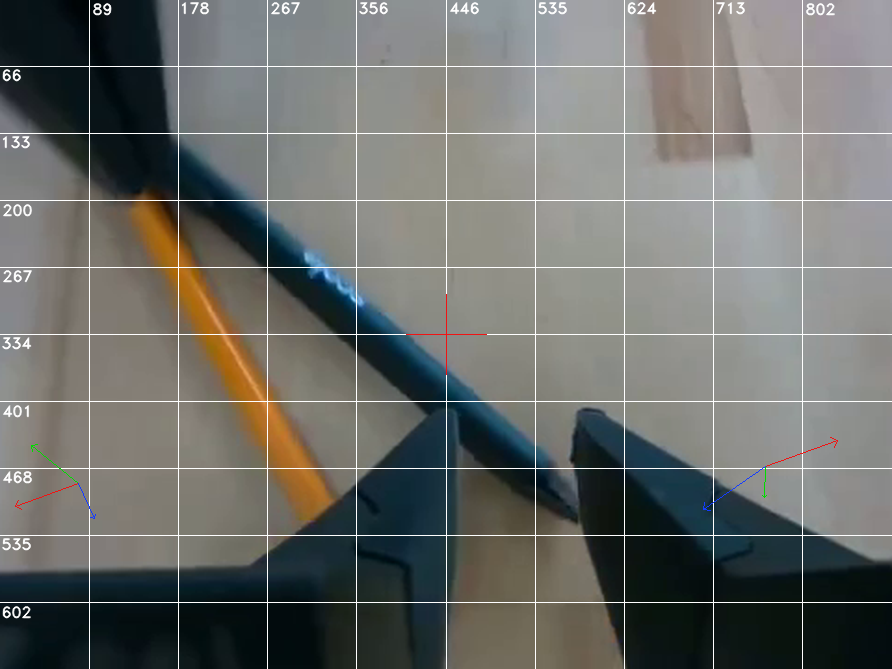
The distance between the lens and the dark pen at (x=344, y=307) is 14 centimeters.
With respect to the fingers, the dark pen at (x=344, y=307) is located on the left.
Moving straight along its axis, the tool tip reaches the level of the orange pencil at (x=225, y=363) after 3 centimeters.
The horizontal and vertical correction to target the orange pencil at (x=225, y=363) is 7 centimeters to the left and 0 centimeters up.
